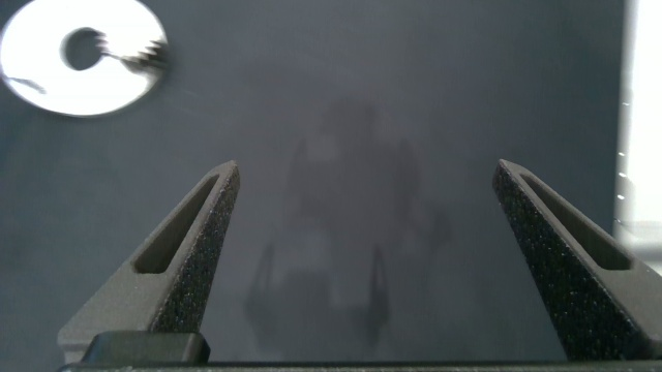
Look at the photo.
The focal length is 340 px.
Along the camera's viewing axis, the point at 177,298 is 0.075m out.
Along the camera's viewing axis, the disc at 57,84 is 0.318m out.
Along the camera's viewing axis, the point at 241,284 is 0.307m out.
